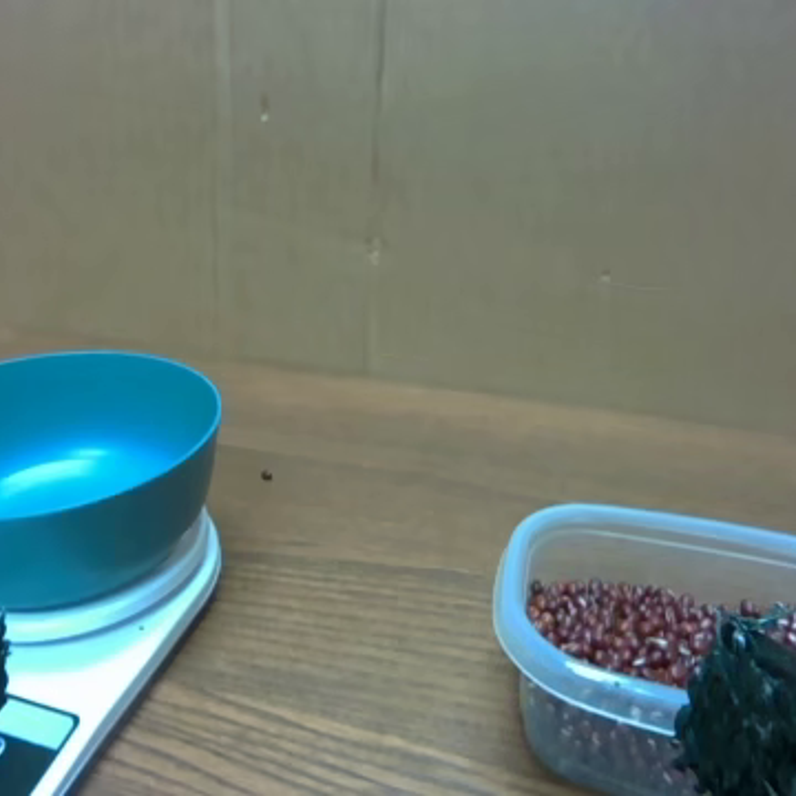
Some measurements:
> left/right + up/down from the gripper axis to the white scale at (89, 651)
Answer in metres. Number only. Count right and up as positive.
(-0.118, -0.160)
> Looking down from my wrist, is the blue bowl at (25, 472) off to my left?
yes
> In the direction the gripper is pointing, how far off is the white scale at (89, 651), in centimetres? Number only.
16.4
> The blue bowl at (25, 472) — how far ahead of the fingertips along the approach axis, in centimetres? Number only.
27.1
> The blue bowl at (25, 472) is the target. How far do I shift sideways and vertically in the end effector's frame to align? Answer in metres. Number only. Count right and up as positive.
(-0.186, -0.133)
